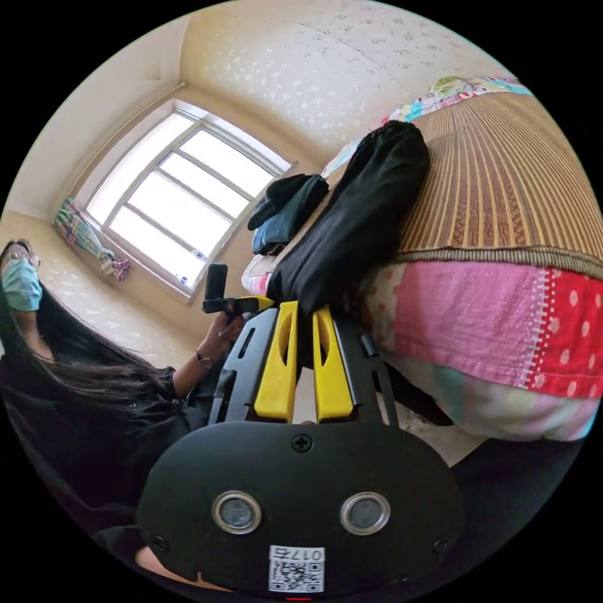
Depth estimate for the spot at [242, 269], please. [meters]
About 1.620 m.
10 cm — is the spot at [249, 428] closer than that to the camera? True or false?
True.
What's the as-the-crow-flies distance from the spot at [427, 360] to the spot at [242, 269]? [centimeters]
About 169.7 cm.
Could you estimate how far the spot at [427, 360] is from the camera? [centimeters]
About 11.1 cm.
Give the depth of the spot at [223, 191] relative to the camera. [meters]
About 1.548 m.
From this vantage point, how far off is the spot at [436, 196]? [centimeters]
About 13.4 cm.
